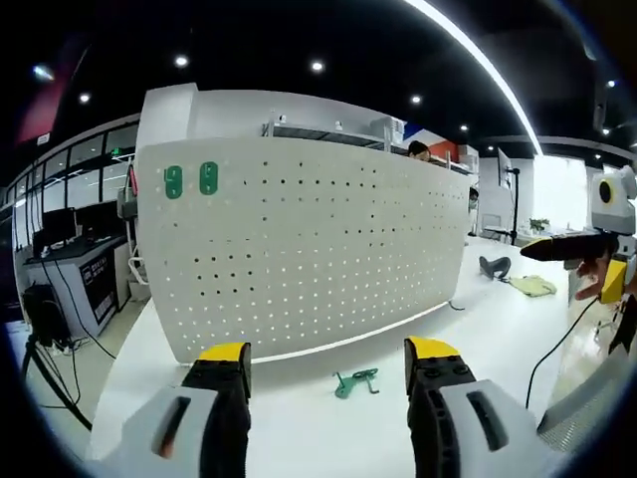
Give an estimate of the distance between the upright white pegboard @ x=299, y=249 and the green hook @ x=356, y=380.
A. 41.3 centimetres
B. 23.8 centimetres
B
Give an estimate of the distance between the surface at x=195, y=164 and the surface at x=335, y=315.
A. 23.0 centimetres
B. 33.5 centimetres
B
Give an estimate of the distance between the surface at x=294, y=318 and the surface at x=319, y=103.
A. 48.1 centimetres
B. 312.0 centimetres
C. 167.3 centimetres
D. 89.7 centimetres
B
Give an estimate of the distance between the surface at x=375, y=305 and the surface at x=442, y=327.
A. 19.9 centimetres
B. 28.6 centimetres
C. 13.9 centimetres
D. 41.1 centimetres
A
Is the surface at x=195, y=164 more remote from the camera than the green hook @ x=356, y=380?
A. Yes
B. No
B
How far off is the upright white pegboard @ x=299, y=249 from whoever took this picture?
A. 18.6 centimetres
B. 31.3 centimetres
B
